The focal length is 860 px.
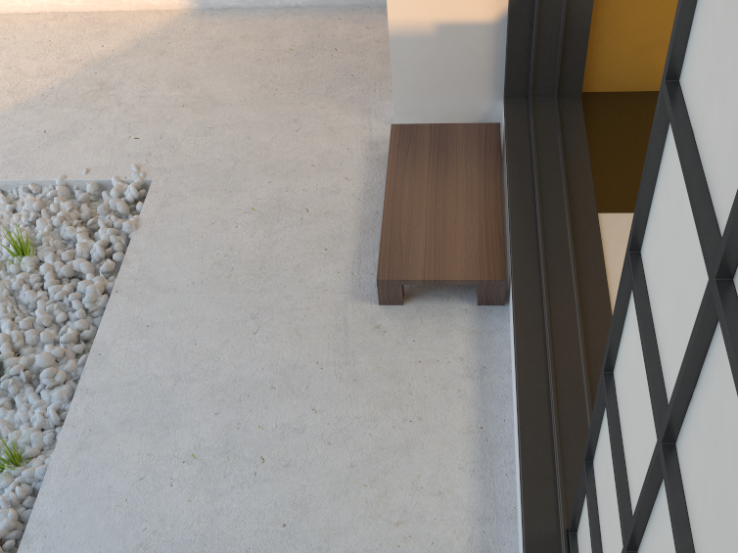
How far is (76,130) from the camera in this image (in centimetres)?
311

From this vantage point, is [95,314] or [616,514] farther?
[95,314]

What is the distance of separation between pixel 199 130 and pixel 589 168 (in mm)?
1347

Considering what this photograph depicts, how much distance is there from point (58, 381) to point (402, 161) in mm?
1188

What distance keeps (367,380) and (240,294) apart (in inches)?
19.5

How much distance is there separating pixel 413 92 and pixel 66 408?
1.46 metres

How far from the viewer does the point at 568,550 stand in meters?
1.69

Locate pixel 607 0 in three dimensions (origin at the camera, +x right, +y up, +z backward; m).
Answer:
(0.70, 0.81, -2.61)

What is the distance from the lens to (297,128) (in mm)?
3027

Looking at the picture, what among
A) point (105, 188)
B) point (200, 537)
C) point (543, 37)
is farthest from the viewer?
point (105, 188)

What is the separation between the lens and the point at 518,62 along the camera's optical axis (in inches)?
108

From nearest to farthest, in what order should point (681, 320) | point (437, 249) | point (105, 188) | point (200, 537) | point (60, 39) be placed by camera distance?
1. point (681, 320)
2. point (200, 537)
3. point (437, 249)
4. point (105, 188)
5. point (60, 39)

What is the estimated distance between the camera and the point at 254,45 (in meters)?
3.42

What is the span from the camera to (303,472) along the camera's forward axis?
2048mm

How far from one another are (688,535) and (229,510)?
1.34m

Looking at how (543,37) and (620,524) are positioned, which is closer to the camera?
(620,524)

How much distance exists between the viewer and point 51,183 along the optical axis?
294 cm

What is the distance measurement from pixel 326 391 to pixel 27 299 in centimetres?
95

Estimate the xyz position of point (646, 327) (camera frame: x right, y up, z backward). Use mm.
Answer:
(344, -63, -1060)

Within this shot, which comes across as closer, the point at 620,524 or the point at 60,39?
the point at 620,524

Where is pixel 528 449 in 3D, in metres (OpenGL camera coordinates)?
(0.35, -0.38, -1.88)

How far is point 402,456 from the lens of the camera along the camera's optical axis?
2.06 m

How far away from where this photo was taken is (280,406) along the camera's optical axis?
2.19 metres
